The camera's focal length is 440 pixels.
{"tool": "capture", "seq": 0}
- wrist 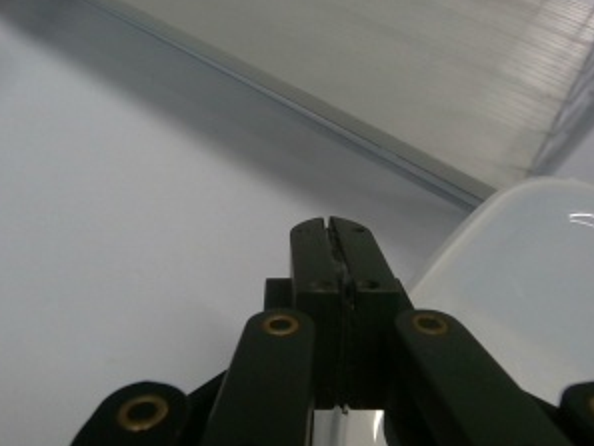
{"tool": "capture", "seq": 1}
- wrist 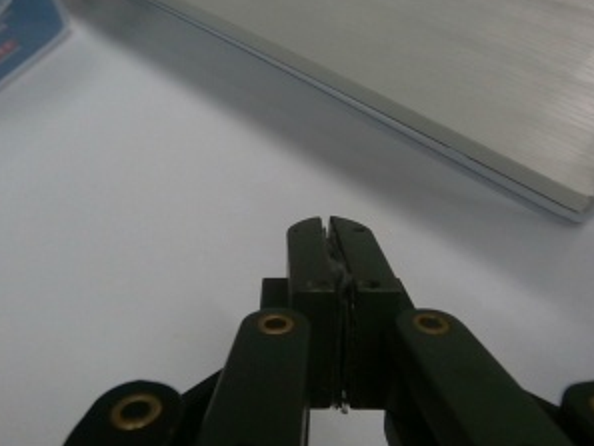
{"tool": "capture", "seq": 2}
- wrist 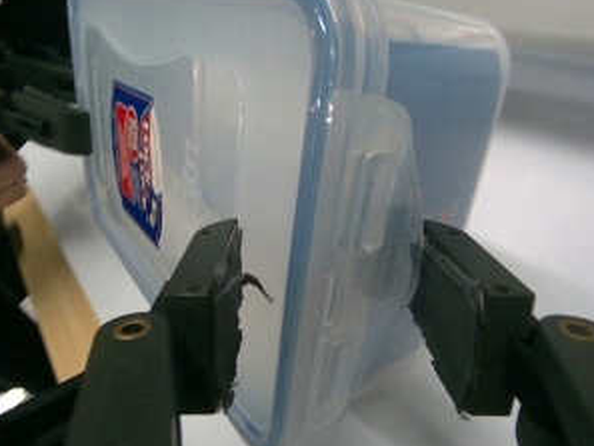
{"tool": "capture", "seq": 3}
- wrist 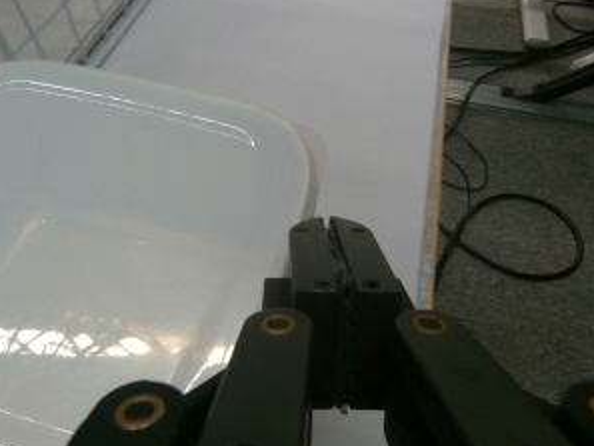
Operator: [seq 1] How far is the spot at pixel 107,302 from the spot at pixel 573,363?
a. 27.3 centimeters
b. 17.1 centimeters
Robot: b
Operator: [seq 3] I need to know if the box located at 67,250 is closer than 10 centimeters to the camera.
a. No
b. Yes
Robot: a
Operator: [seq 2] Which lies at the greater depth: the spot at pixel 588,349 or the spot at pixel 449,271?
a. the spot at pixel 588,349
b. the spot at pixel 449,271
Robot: b
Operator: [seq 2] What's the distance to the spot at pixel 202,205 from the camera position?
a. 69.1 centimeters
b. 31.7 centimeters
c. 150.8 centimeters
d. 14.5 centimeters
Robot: d
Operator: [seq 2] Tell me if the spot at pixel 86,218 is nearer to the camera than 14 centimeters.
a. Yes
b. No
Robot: b
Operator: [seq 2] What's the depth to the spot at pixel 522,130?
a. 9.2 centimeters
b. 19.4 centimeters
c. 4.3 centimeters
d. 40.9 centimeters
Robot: b
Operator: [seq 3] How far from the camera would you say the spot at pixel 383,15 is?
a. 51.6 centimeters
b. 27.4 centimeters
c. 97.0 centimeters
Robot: b
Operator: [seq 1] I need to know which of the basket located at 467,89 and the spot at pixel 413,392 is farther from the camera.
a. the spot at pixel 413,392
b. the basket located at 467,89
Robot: b
